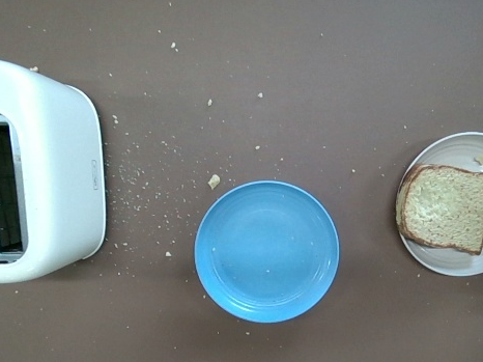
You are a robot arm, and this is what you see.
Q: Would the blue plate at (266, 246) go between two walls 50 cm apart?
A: Yep
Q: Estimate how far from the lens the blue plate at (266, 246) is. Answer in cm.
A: 56.7 cm
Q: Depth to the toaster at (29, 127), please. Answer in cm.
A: 38.3 cm
